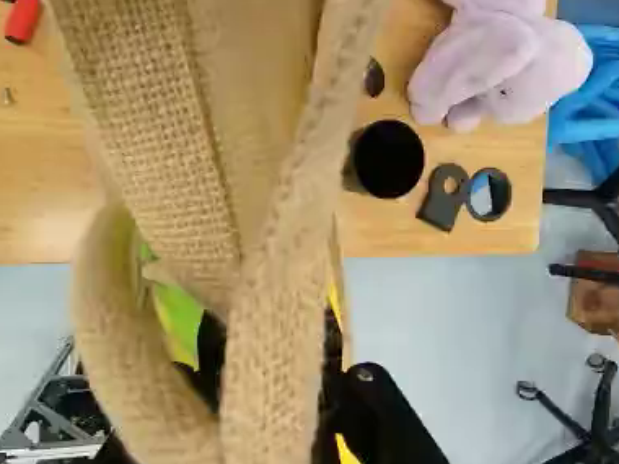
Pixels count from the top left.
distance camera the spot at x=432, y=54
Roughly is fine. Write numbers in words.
Fifty-four centimetres
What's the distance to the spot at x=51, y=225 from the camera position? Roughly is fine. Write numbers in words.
Forty-eight centimetres
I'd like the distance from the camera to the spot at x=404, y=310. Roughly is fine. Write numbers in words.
One hundred forty-nine centimetres
